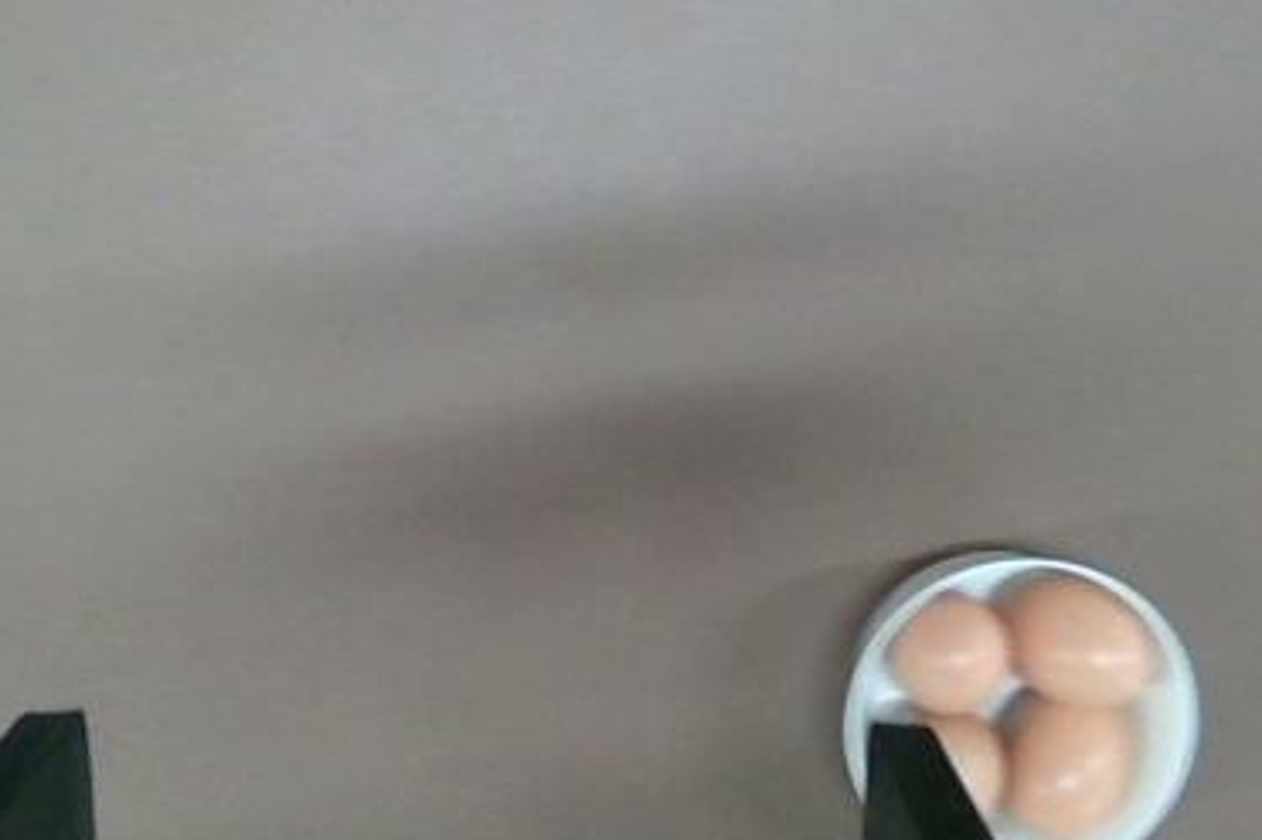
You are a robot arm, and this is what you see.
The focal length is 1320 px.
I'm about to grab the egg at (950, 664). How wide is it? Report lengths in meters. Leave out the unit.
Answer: 0.041
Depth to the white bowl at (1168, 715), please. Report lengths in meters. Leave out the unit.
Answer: 0.464
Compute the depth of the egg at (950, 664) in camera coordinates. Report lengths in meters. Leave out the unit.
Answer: 0.447
